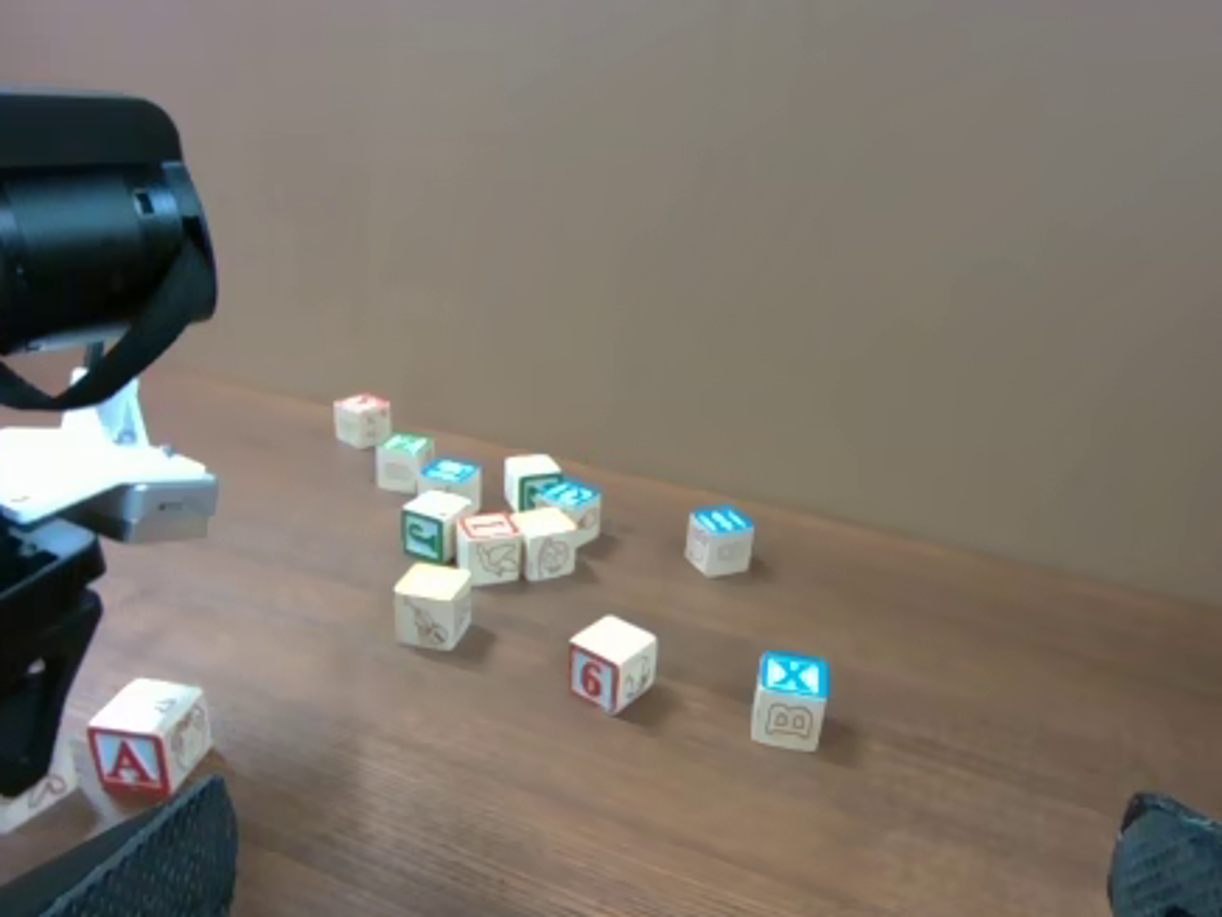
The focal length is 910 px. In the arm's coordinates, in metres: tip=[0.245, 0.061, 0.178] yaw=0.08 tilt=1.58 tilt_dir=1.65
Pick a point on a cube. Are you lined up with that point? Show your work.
Cube: at (612, 646)
Spot straight below the gripper: below the picture
Gap right in the picture ≈ -0.013 m
Gap up in the picture ≈ 0.278 m
Picture right, in the arm's axes = (cos(yaw), sin(yaw)) = (cos(0.08), sin(0.08)) = (0.997, 0.080)
Picture up, in the arm's axes = (-sin(yaw), cos(yaw)) = (-0.080, 0.997)
Move = gap right × picture right + gap up × picture up = -0.013 × (0.997, 0.080) + 0.278 × (-0.080, 0.997) = (-0.035, 0.276) m
Goal = tip + move = (0.245, 0.061) + (-0.035, 0.276) = (0.210, 0.337) m
Distance to move = √((-0.035)² + 0.276²) = 0.278 m
Lined up (within 0.02 m)? 0.278 ≥ 0.02, so no
